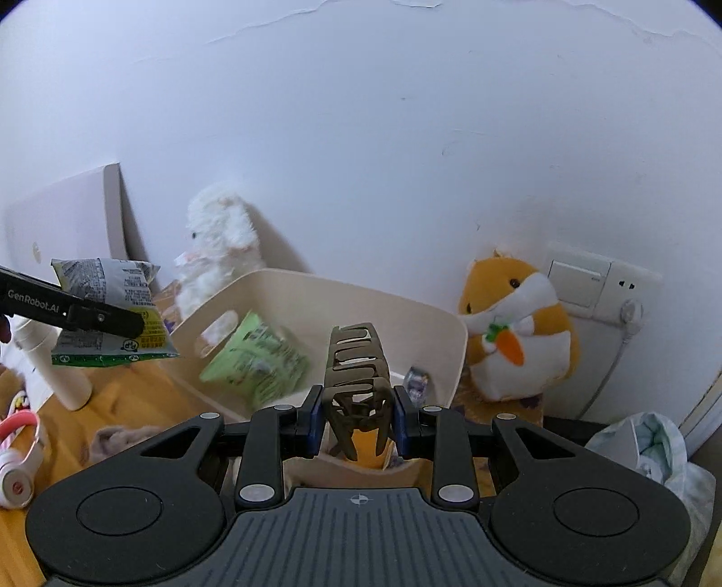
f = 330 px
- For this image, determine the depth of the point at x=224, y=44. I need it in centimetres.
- ~31.8 centimetres
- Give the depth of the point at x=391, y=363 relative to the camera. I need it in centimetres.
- ~40.9 centimetres
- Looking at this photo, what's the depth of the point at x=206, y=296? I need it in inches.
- ~16.6 inches
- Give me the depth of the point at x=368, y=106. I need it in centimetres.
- ~32.3 centimetres
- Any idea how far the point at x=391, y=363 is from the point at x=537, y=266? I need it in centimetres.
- ~21.2 centimetres
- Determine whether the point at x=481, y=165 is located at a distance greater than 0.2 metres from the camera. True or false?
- true
